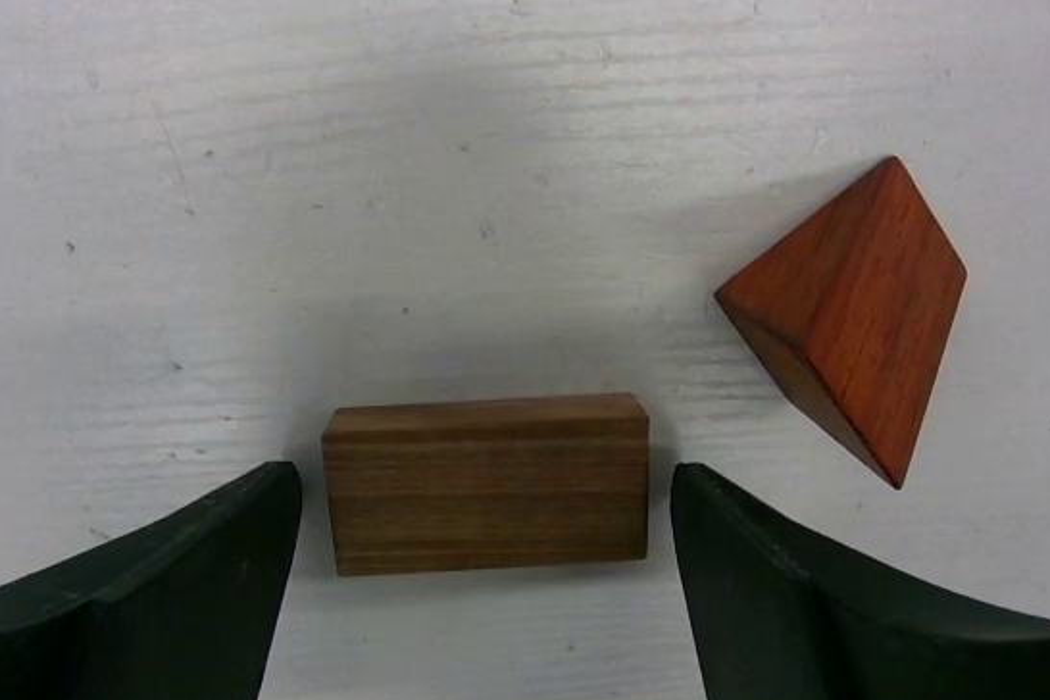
Horizontally, relative to the reddish-brown wedge block seen at column 847, row 308, is the light brown rectangular wood block seen at column 479, row 481 left or right in the picture?
A) right
B) left
B
Does the light brown rectangular wood block seen at column 479, row 481 have a width below 7 cm?
A) No
B) Yes
B
Please state whether the reddish-brown wedge block seen at column 847, row 308 is down or up from the light brown rectangular wood block seen at column 479, row 481 in the image frame.
A) up
B) down
A
